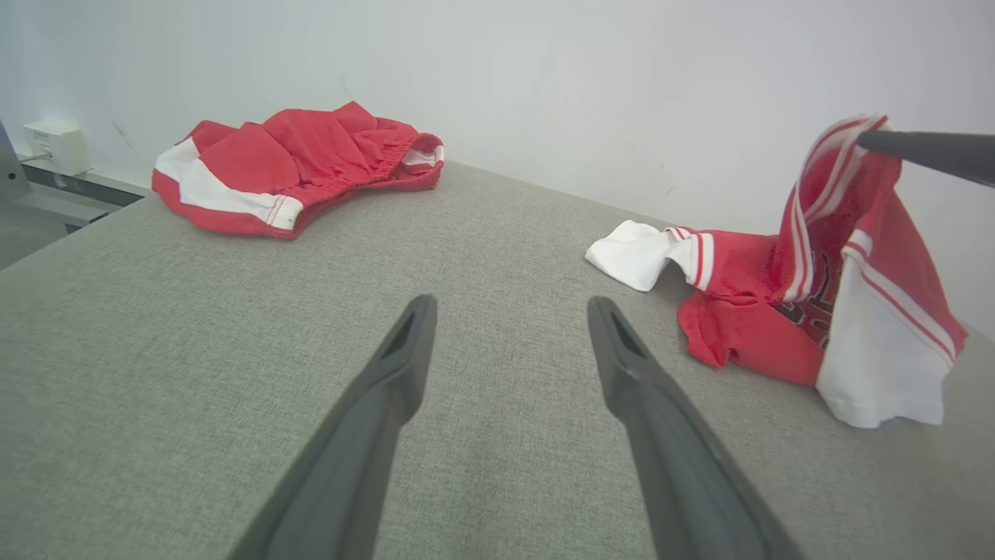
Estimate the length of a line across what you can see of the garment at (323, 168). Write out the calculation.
Real span ≈ 24.2 cm
Edge pixels: (156, 191), (442, 153)
Apparent span = √((442 − 156)² + (191 − 153)²) = 289 px
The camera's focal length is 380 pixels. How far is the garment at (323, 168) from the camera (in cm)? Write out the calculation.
Distance from the camera = focal length × real span ÷ apparent span = 380 × 24.2 ÷ 289 = 31.8 cm
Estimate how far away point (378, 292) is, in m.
0.249
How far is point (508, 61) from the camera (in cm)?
57.9
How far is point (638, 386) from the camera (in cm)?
7.7
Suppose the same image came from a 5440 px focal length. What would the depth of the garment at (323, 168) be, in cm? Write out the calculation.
Distance from the camera = focal length × real span ÷ apparent span = 5440 × 24.2 ÷ 289 = 455.5 cm
